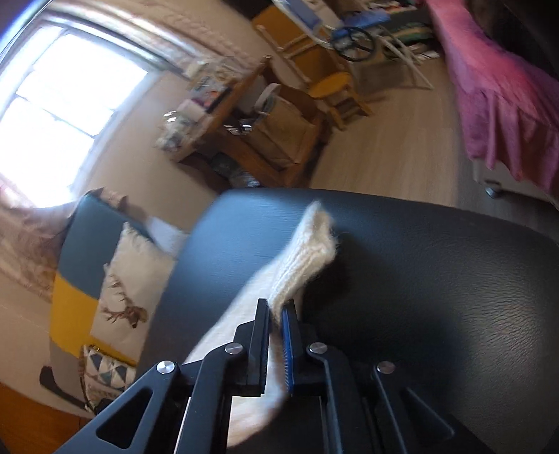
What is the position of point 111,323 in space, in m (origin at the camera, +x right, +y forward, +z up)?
(-0.653, 0.607, -0.358)

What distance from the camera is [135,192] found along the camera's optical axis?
95.7 centimetres

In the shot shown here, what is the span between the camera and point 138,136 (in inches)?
36.09

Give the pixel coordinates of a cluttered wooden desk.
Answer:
(243, 114)

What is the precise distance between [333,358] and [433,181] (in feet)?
2.282

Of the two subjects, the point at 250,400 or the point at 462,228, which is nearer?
the point at 462,228

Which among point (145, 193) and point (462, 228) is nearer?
point (462, 228)

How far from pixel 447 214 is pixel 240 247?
0.204 meters

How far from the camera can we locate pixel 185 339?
9.85 inches

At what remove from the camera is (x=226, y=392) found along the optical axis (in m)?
0.051

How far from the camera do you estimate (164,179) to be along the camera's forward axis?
3.402 ft

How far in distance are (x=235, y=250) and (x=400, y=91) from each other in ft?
3.524

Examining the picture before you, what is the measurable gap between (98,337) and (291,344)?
3.308 ft

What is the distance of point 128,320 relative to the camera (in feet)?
2.047

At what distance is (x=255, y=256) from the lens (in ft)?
0.719

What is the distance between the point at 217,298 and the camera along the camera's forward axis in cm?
23.5

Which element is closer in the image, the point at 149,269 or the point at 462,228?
the point at 462,228

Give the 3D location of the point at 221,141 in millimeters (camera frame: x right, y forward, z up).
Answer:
(-197, 711, 298)
